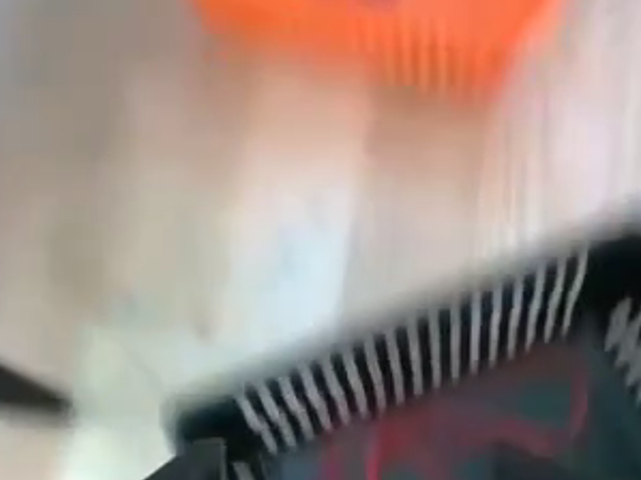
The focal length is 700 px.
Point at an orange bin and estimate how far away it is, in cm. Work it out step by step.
Pixel: (446, 26)
Endpoints: (209, 20), (552, 20)
Size in pixels = 552 - 209 = 343 px
Actual size: about 15.1 cm
Depth = focal length * actual size / size in pixels = 700 * 15.1 / 343 = 30.8 cm
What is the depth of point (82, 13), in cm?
34.6
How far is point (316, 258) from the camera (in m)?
0.285
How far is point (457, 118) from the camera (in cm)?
29.5
